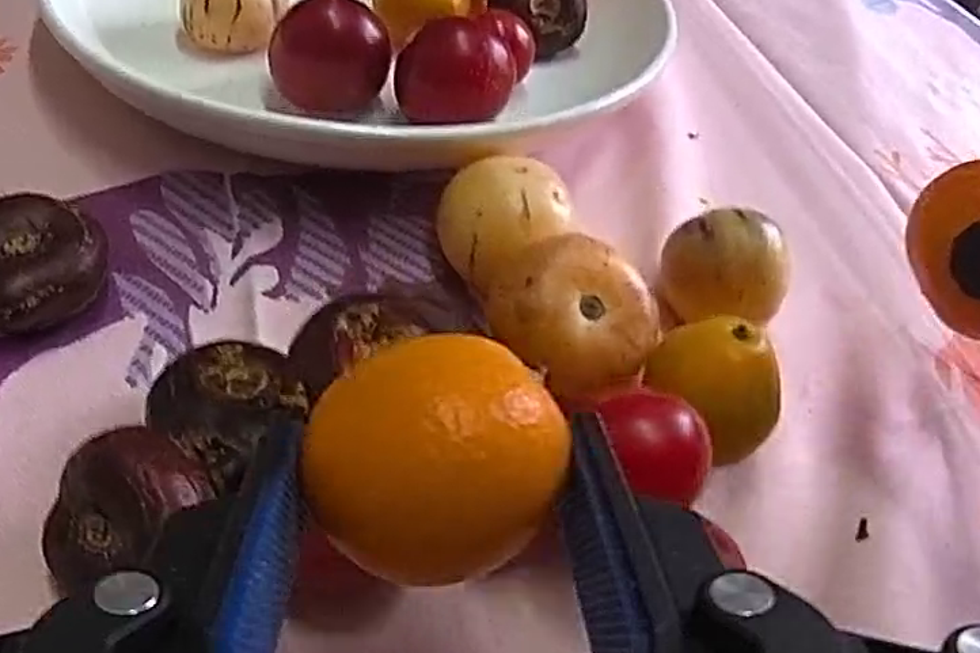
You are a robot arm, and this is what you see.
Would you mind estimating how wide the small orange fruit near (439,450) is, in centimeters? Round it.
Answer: The small orange fruit near (439,450) measures 4 cm across.
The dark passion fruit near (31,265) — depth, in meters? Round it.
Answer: The depth of the dark passion fruit near (31,265) is 0.20 m.
